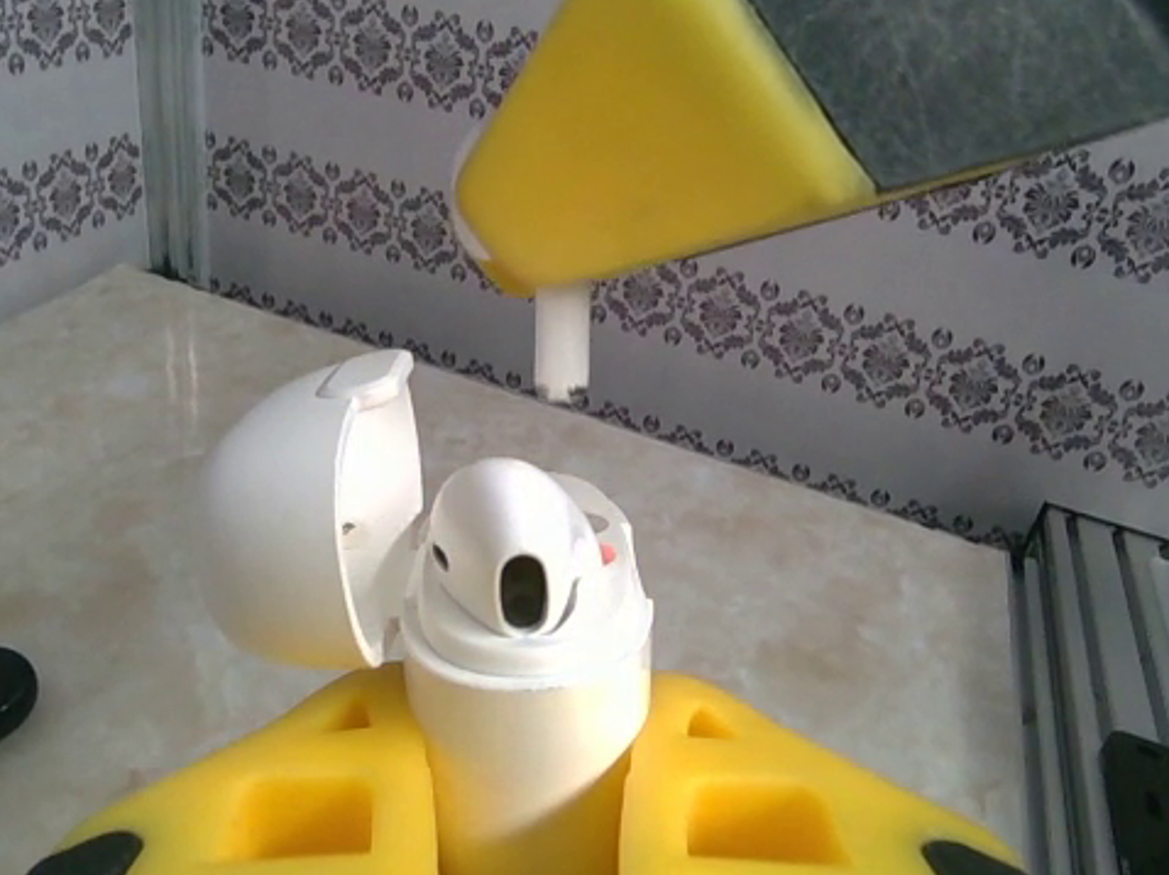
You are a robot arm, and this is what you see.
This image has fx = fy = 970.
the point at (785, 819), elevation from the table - 30.3 cm
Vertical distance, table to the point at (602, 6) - 34.9 cm
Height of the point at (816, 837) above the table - 30.4 cm
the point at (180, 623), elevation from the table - 0.0 cm
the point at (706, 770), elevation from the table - 30.4 cm
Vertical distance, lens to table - 36.2 cm
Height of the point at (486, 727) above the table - 30.5 cm
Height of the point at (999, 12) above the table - 35.3 cm
